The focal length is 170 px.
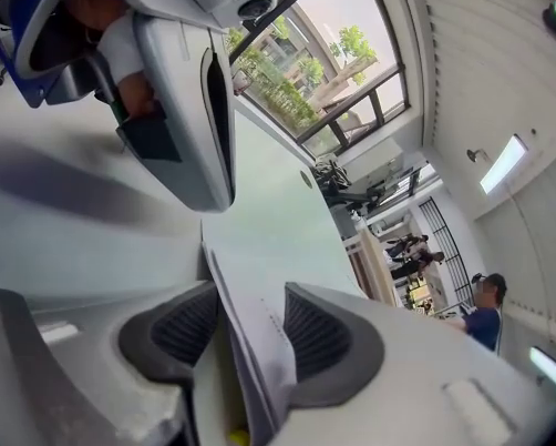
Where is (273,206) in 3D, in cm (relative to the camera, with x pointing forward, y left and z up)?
(23.3, 0.7, 2.2)

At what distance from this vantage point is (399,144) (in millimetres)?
2844

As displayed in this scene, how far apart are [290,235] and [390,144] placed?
3.336 metres

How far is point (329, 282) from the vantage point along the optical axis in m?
0.266

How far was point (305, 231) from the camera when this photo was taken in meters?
0.281

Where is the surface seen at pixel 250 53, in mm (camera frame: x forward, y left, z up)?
(1296, 229, 1886)

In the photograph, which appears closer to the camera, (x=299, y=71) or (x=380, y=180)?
(x=299, y=71)

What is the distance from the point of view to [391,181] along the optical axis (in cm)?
330.2

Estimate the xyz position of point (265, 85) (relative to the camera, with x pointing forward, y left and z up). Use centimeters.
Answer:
(172.9, 10.6, 175.8)

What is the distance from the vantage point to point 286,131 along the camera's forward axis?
2.427m

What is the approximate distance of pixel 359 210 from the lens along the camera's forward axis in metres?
4.403

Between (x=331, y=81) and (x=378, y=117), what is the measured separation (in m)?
1.167

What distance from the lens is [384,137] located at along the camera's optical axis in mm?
2581

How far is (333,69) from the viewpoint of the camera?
1.676 metres

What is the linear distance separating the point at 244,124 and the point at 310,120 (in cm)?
265.0

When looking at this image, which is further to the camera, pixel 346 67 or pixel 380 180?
pixel 380 180

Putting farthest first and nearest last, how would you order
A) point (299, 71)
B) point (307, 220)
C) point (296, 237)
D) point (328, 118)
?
point (328, 118) → point (299, 71) → point (307, 220) → point (296, 237)

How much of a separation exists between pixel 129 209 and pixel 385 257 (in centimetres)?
219.3

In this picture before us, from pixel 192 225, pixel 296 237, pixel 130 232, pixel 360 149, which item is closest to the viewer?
pixel 130 232

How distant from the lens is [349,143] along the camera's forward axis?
9.583 feet

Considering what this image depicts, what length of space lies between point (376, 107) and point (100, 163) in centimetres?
335.6

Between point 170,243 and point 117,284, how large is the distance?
1.65 inches

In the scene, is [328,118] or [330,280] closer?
[330,280]
